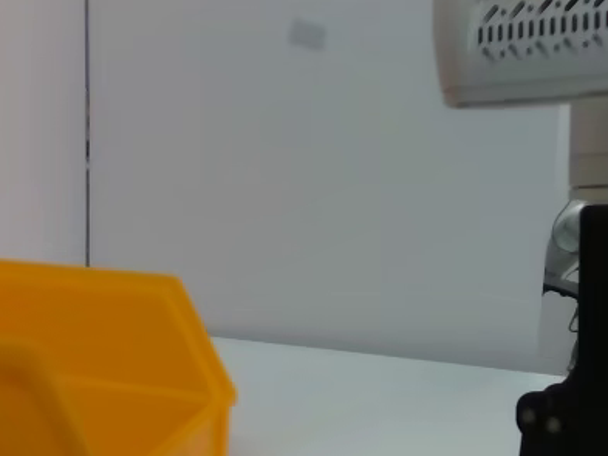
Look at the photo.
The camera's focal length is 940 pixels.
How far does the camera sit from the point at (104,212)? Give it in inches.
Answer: 33.4 in.
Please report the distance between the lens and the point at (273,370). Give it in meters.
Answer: 0.728 m.
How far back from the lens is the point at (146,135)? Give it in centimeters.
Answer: 82.9 cm.
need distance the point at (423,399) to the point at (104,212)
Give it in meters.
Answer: 0.346 m.
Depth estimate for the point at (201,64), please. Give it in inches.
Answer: 31.9 in.
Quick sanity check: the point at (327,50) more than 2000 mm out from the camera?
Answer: No.
